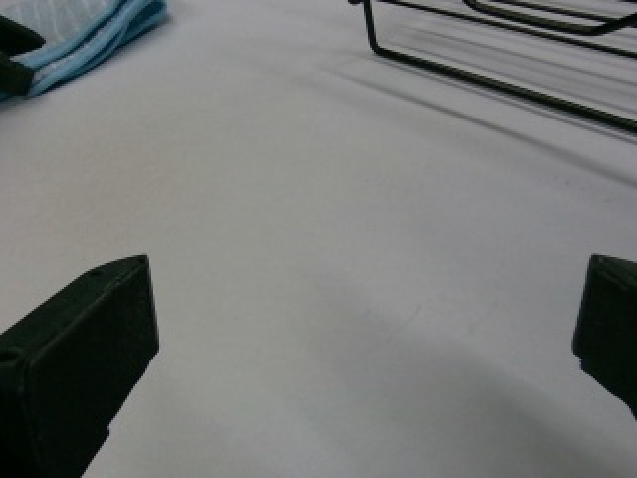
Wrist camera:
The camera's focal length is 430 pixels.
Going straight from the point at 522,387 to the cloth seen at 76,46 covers 14.4 inches.
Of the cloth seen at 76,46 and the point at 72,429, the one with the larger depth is the cloth seen at 76,46.
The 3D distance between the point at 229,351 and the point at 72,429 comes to 3.8 inches.
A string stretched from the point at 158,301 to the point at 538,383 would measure 5.6 inches.
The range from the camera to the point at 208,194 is 8.4 inches.
